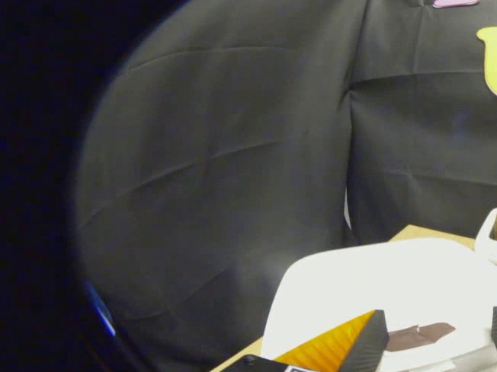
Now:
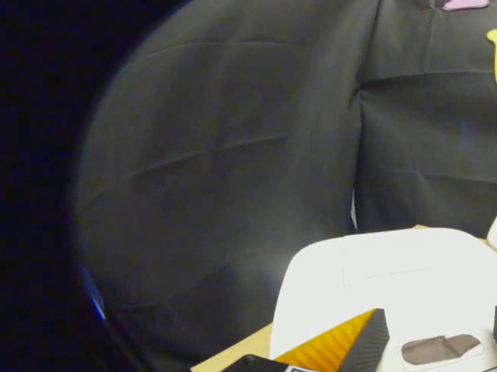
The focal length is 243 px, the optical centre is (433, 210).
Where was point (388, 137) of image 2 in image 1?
[378, 138]
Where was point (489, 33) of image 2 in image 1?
[479, 32]
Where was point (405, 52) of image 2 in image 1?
[393, 51]
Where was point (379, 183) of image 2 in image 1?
[371, 184]
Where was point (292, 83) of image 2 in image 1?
[281, 87]
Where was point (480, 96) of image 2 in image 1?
[470, 97]
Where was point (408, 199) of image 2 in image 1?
[400, 200]
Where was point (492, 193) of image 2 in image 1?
[481, 193]
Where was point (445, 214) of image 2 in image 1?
[436, 215]
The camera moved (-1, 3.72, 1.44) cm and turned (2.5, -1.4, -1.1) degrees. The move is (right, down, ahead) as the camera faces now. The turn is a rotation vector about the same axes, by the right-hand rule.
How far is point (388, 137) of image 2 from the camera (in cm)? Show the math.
In image 1: (378, 138)
Lens distortion: too large to triangulate
Estimated depth ≈ 83.2 cm
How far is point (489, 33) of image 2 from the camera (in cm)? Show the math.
In image 1: (479, 32)
Lens distortion: too large to triangulate
Estimated depth ≈ 56.4 cm
